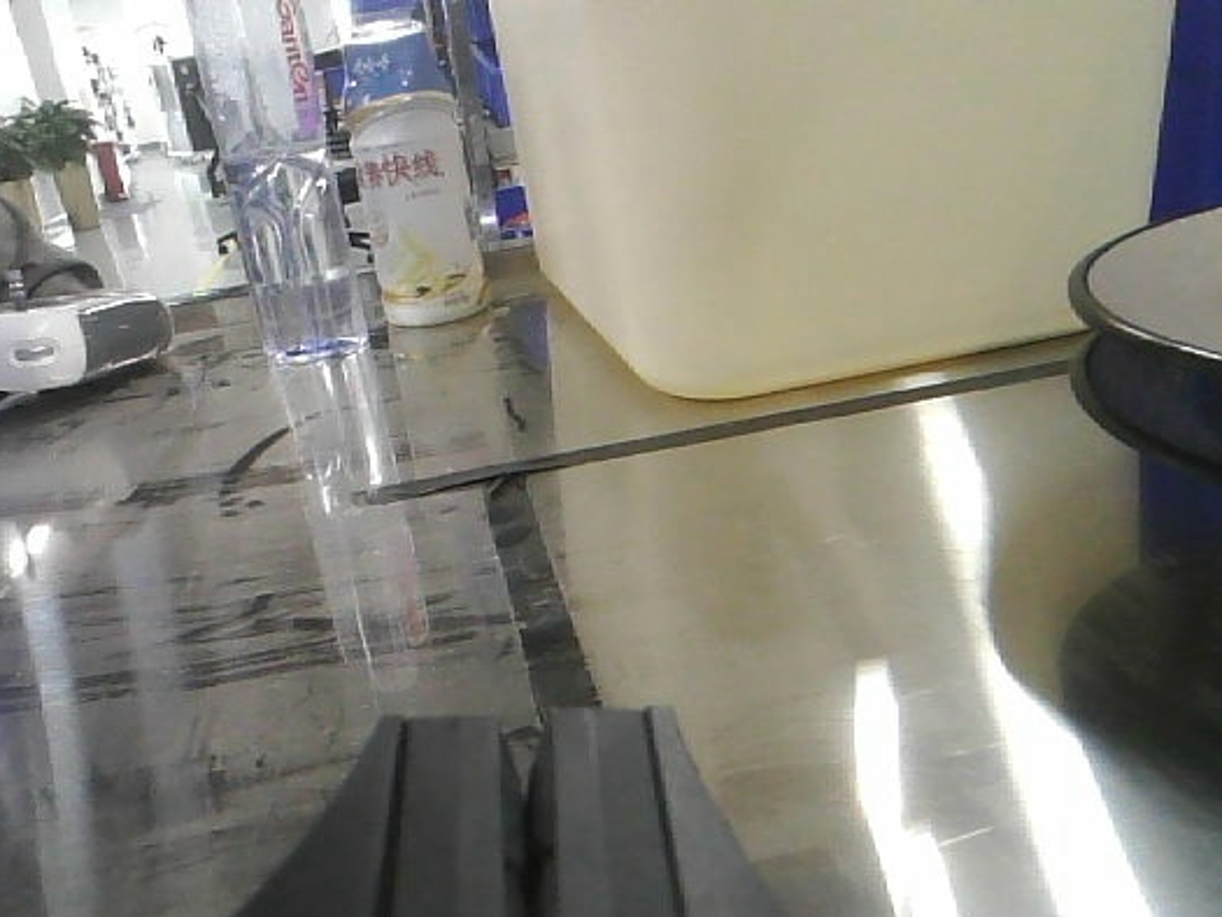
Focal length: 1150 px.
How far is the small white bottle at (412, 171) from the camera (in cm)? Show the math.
Physical size ~ 6.0 cm
Edges: (360, 181), (463, 162)
Size in the image = sqrt((463 - 360)**2 + (181 - 162)**2) = 105 px
Depth = focal length * physical size / size in the image = 1150 * 6.0 / 105 = 65.7 cm
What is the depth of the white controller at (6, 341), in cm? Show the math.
Physical size ~ 4.6 cm
Edges: (4, 306), (11, 391)
Size in the image = sqrt((11 - 4)**2 + (391 - 306)**2) = 85 px
Depth = focal length * physical size / size in the image = 1150 * 4.6 / 85 = 62.2 cm
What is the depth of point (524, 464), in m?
0.448
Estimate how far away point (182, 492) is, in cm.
47.7
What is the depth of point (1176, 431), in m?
0.261
